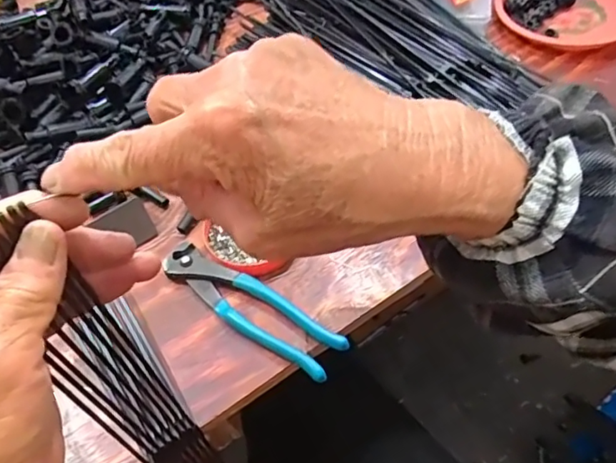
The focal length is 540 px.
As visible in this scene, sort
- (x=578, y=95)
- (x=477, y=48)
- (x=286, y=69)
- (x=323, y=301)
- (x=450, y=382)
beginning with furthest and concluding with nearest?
(x=450, y=382) > (x=477, y=48) > (x=323, y=301) > (x=578, y=95) > (x=286, y=69)

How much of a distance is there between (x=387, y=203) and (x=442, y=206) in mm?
20

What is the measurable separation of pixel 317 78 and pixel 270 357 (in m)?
0.255

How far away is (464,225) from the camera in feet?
0.640

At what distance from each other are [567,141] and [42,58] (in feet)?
1.802

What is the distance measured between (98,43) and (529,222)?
1.796 ft

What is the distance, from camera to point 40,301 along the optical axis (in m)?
0.201

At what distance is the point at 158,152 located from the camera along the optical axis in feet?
0.595

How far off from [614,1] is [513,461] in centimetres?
85.4

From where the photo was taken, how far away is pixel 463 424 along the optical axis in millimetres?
1130

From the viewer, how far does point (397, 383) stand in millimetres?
1192

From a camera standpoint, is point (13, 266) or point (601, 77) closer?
point (13, 266)

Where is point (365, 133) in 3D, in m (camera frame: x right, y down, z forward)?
(0.019, -0.033, 0.182)

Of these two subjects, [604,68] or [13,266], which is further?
[604,68]

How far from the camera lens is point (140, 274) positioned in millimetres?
250

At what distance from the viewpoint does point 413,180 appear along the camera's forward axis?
18.3 cm

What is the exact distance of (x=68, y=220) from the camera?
216 mm

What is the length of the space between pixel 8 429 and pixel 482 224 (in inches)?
7.08

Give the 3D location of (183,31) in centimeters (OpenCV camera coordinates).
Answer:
(-15.0, -24.0, 64.6)

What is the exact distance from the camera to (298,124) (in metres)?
0.175

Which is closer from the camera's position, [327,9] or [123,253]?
[123,253]

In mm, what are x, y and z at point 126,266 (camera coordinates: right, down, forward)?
(-83, 16, 245)

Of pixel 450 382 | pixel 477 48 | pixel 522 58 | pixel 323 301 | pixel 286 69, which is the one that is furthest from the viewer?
pixel 450 382
